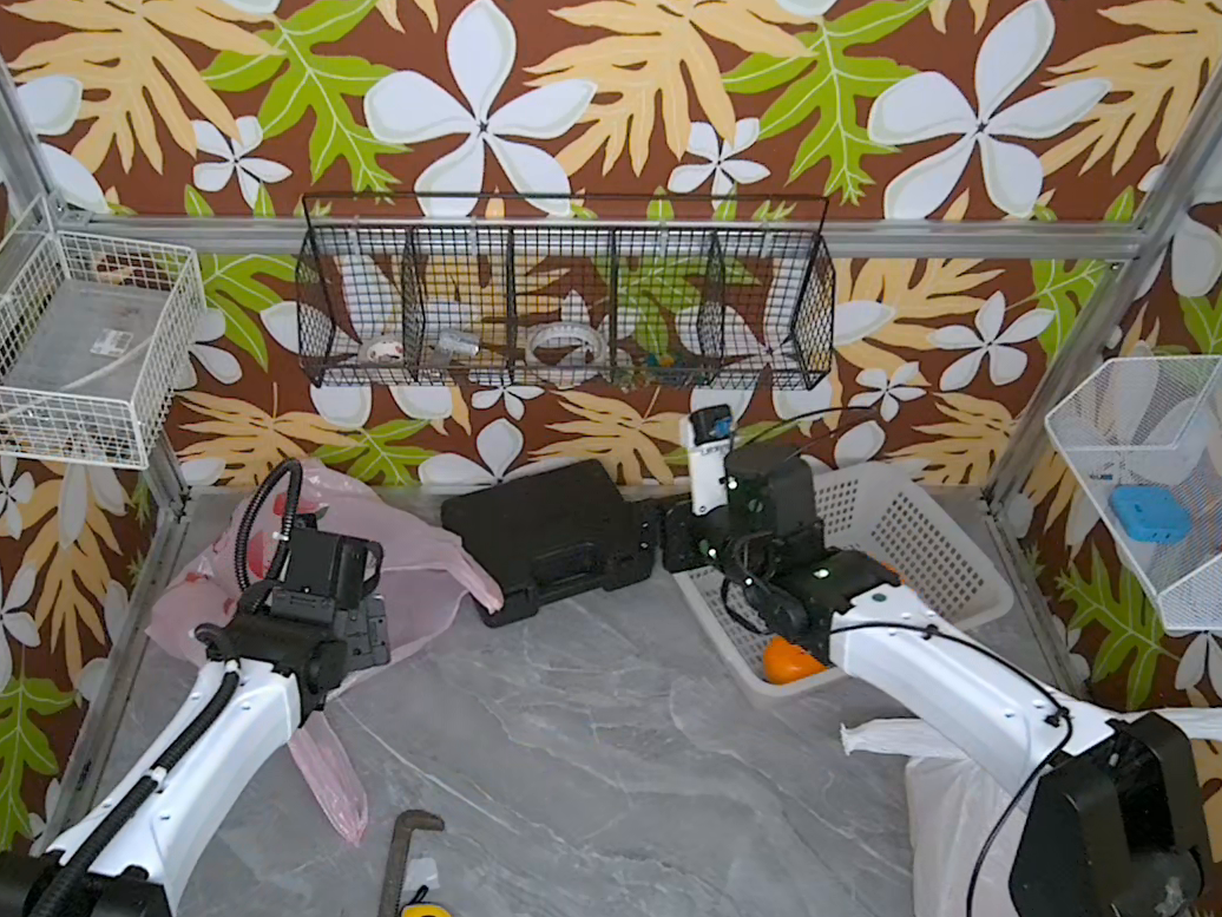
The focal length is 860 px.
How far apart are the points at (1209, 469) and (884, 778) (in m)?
0.45
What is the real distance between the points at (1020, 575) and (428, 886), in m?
0.90
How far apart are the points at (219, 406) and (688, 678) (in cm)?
70.8
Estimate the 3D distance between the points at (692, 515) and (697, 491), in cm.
2.3
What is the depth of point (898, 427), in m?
1.18
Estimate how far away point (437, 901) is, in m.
0.87
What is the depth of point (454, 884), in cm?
88.0
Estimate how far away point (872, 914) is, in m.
0.87
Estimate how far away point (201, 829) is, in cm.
50.0
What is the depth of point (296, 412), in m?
1.17
